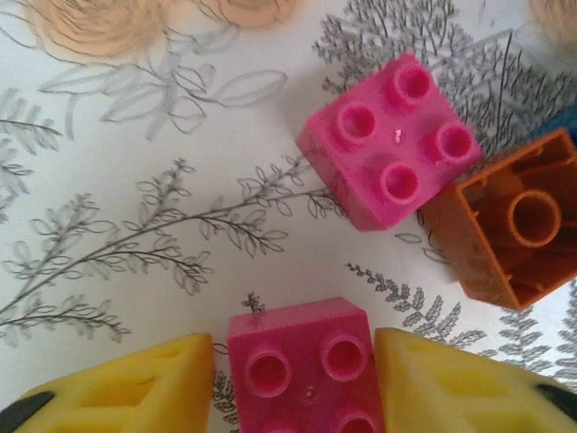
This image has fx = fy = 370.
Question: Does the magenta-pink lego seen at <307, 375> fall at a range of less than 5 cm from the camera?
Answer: No.

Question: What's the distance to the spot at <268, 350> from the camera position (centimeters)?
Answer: 7.6 cm.

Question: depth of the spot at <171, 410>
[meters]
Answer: 0.062 m.

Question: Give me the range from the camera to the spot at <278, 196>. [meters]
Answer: 0.101 m.

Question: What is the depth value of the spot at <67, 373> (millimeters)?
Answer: 92 mm.

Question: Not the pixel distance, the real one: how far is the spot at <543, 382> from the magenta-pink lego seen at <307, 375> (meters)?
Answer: 0.043 m.

